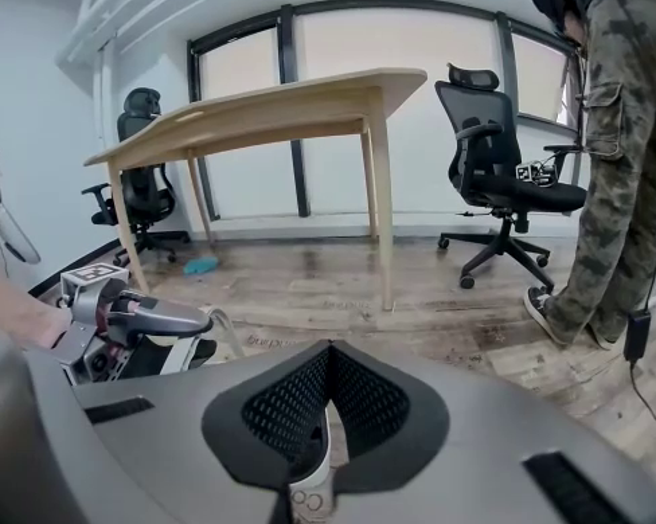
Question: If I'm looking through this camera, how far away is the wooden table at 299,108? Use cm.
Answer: About 44.9 cm.

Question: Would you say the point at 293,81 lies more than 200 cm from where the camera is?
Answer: No.

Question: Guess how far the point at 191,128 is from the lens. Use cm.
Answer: About 48.9 cm.

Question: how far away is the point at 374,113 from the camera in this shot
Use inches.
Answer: About 17.1 in.

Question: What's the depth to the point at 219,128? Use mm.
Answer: About 492 mm.

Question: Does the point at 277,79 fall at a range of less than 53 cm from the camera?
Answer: No.

